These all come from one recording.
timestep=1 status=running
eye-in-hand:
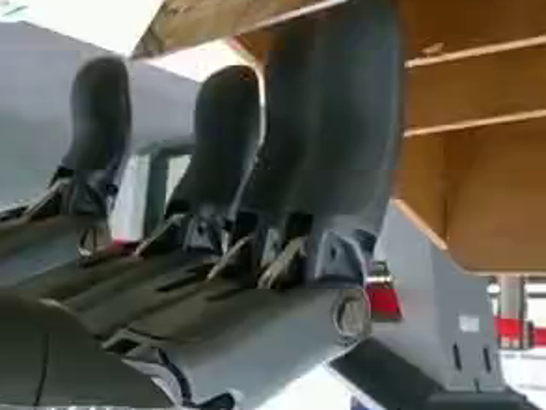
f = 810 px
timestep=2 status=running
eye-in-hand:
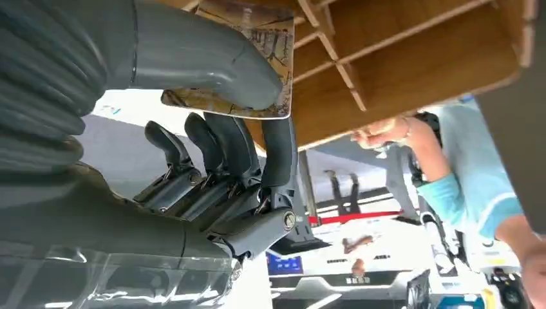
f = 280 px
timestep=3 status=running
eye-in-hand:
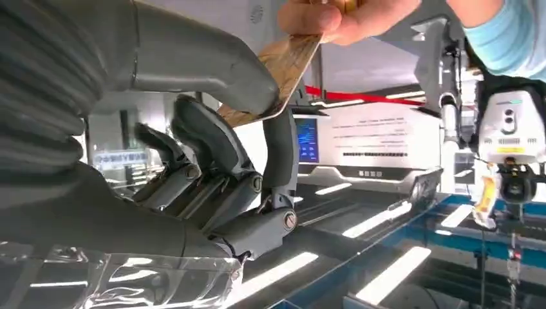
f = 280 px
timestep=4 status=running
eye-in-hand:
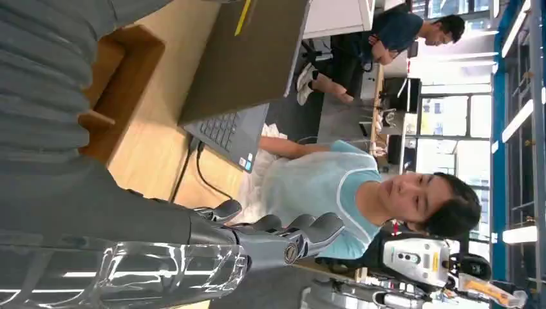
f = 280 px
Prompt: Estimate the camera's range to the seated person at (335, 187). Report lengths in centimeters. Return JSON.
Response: {"value_cm": 82.7}

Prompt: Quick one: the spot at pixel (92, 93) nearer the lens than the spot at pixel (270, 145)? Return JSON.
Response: {"value": true}

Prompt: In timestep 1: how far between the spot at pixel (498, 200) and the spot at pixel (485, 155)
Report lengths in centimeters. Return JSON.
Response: {"value_cm": 1.5}

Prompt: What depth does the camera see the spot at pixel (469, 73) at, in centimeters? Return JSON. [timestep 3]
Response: {"value_cm": 153.1}

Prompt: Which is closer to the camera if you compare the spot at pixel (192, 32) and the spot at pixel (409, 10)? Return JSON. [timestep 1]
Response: {"value": "spot at pixel (192, 32)"}

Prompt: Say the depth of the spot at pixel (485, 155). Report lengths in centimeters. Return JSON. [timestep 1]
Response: {"value_cm": 24.0}

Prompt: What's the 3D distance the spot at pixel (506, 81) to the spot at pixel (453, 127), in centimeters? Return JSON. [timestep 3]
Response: {"value_cm": 32.2}

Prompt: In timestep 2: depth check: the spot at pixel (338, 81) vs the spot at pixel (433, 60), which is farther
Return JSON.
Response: {"value": "spot at pixel (338, 81)"}

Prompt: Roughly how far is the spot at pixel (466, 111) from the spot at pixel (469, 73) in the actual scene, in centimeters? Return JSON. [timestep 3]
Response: {"value_cm": 20.9}

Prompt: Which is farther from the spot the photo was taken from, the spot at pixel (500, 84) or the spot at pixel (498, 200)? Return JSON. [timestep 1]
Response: {"value": "spot at pixel (498, 200)"}

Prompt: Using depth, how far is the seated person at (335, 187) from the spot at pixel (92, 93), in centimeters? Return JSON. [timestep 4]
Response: {"value_cm": 68.1}

